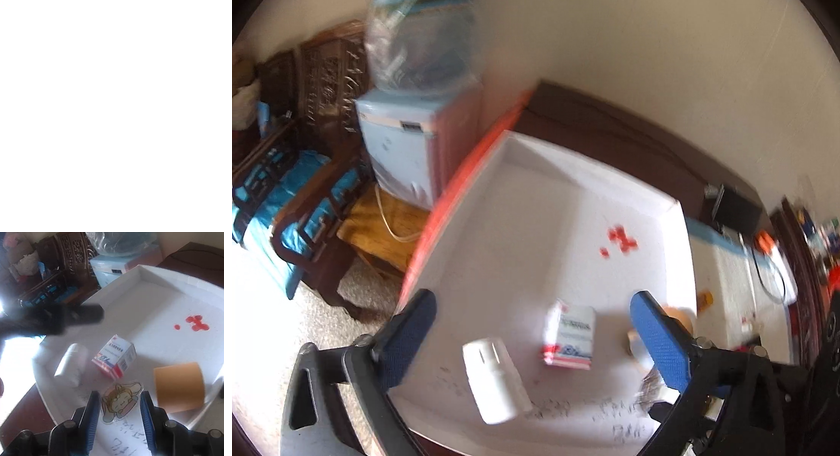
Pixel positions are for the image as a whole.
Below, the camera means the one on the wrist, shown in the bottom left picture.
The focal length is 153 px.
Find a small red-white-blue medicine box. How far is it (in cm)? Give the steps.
Location: (115, 358)
Edges: (103, 372), (127, 340)
Span in pixels = √((127 − 103)² + (372 − 340)²) = 40 px
Actual span ≈ 5.0 cm
Depth = focal length × actual span ÷ span in pixels = 153 × 5.0 ÷ 40 = 19.1 cm
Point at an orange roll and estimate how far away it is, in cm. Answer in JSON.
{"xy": [179, 387], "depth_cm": 13.2}
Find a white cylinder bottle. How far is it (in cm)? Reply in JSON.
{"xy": [71, 366], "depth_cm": 19.6}
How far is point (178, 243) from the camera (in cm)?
50.4
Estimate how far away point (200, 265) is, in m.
0.319
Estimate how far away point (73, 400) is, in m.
0.205
